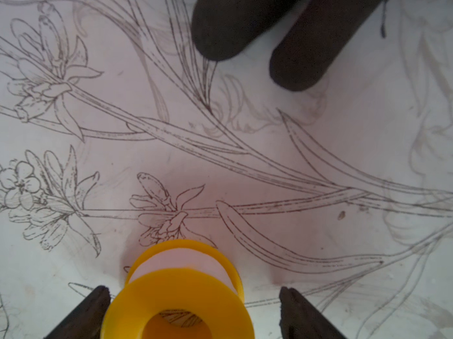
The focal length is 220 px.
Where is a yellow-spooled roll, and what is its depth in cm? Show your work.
Location: (182, 276)
Opposite edges: (109, 307), (244, 307)
Span in pixels = 244 - 109 = 135 px
True span ~ 4.8 cm
Distance from the camera = focal length * true span / span in pixels = 220 * 4.8 / 135 = 7.8 cm
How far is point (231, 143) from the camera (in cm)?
9.7
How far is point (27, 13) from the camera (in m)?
0.093
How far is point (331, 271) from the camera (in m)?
0.104
